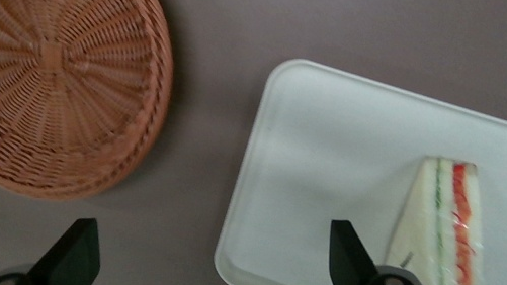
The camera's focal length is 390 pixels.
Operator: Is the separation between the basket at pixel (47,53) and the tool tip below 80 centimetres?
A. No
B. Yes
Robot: B
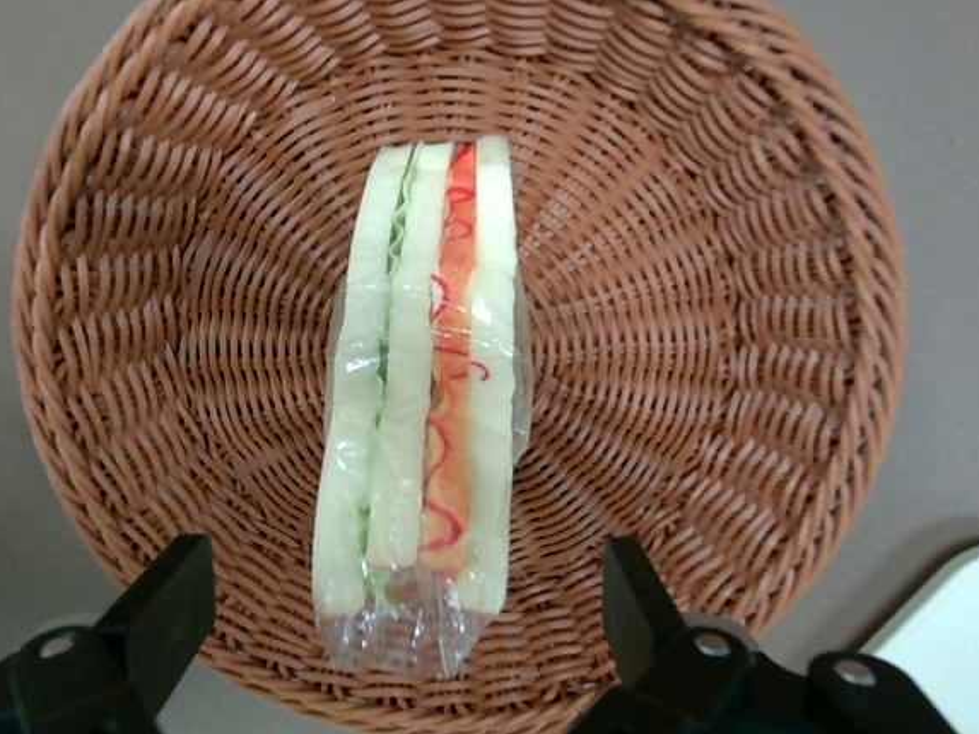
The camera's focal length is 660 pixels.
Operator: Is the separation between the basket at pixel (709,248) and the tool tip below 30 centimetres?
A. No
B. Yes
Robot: B
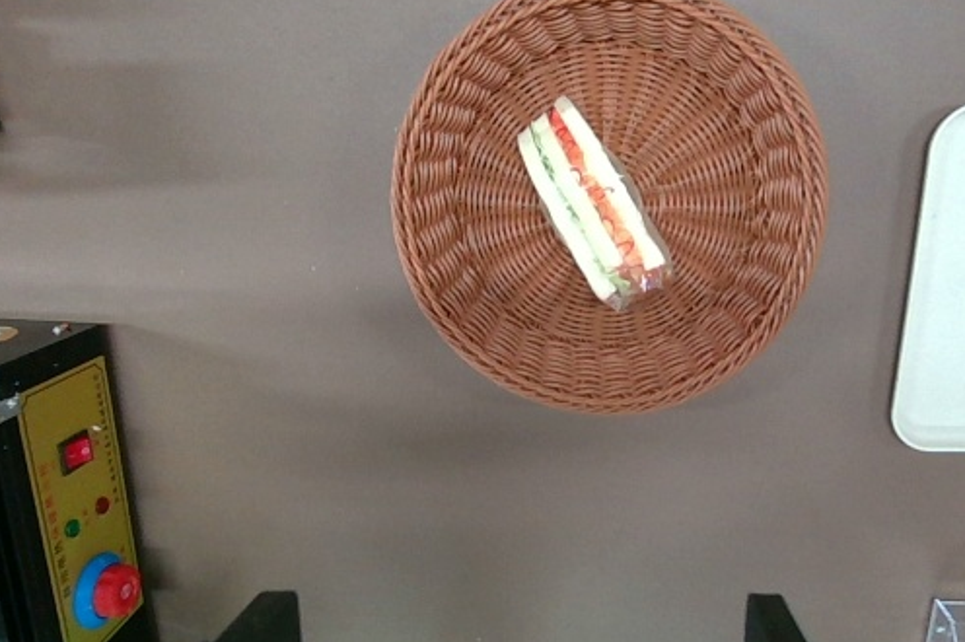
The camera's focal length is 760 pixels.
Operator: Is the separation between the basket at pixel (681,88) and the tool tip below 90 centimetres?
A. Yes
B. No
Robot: A
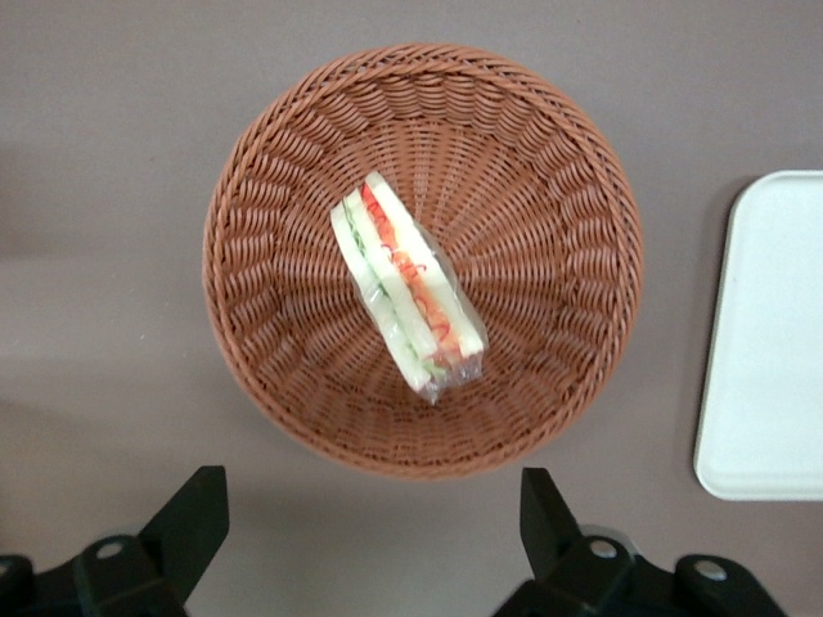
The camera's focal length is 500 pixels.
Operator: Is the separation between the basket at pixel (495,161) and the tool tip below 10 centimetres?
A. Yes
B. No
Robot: B
